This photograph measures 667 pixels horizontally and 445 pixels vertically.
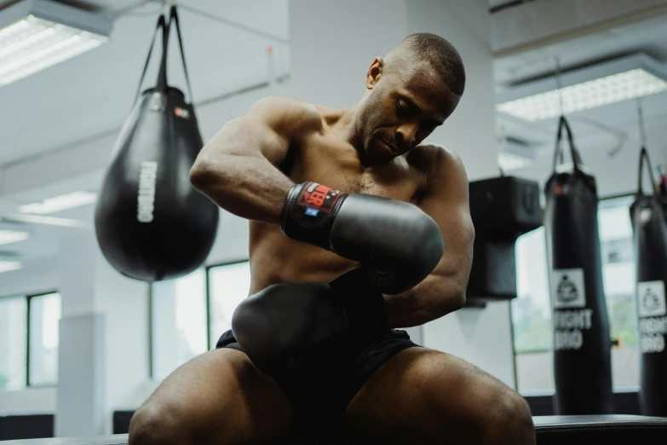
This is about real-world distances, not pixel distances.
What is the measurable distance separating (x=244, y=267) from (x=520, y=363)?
357 centimetres

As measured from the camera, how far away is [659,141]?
267 inches

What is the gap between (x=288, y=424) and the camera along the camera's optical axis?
1604 millimetres

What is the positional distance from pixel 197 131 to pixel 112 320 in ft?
20.5

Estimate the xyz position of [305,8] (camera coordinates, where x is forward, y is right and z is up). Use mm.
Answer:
(3516, -132, 1002)

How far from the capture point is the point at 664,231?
17.0 ft

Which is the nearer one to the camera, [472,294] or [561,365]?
[472,294]

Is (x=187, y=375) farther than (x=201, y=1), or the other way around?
(x=201, y=1)

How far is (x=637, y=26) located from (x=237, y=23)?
2.35 metres

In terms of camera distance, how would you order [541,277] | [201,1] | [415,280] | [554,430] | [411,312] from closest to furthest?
1. [415,280]
2. [411,312]
3. [554,430]
4. [201,1]
5. [541,277]

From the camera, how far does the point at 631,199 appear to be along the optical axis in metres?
7.13

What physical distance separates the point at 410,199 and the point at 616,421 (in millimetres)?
903

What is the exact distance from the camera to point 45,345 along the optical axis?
1117 cm

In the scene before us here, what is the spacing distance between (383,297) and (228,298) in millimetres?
7922

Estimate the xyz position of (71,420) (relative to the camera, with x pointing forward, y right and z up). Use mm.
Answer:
(8633, -3026, -2284)

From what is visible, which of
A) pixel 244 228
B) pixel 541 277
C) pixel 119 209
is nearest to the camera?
pixel 119 209

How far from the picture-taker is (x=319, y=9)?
11.4 feet

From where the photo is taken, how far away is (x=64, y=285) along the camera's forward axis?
9.19 m

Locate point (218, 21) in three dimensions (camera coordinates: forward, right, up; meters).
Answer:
(4.69, -0.72, 1.26)

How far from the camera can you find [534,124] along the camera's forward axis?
635 cm

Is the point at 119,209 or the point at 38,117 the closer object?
the point at 119,209

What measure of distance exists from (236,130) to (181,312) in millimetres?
8477

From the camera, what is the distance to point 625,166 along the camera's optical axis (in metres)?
7.07
